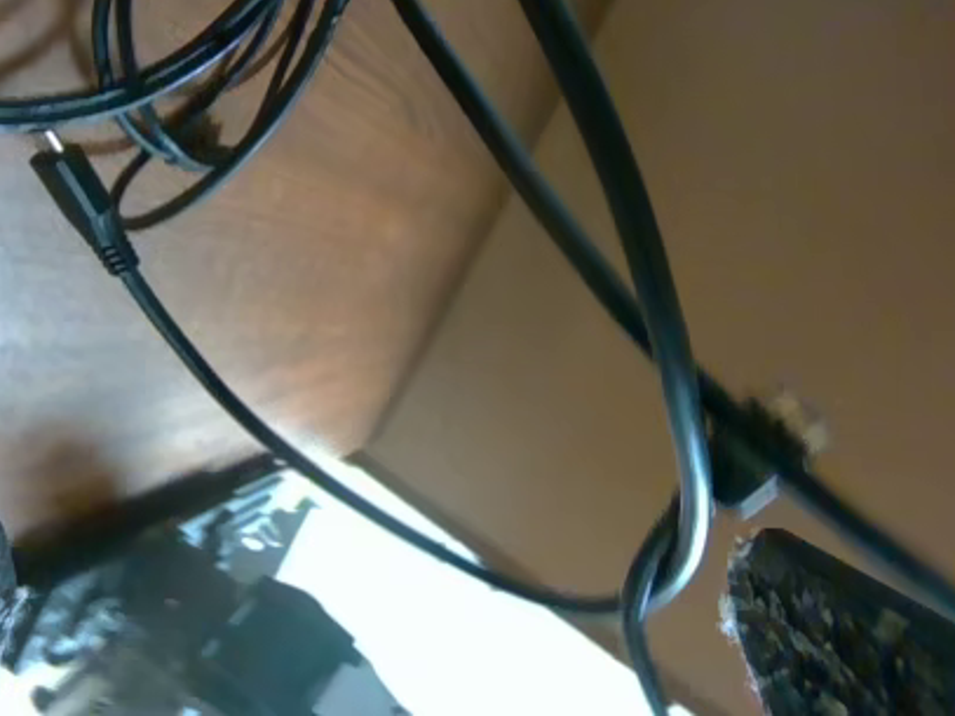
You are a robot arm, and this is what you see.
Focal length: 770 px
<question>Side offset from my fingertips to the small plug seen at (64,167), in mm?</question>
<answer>Best guess: 125 mm to the left.</answer>
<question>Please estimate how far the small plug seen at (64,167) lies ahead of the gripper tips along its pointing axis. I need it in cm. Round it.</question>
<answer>About 21 cm, forward only.</answer>
